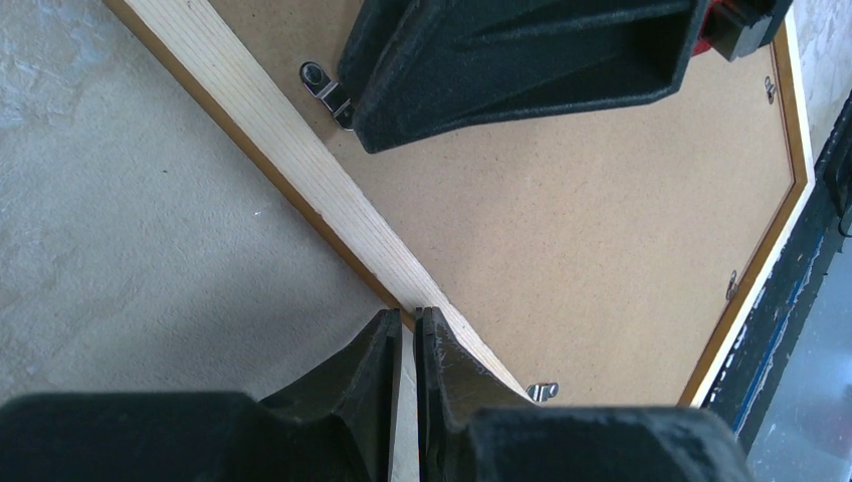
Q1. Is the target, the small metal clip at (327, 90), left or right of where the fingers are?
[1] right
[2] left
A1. 2

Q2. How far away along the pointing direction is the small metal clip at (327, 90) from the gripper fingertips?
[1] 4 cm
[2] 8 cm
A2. 1

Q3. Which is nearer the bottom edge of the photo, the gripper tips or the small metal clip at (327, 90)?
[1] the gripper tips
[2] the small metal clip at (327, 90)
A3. 1

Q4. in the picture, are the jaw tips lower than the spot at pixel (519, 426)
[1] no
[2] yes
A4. 1

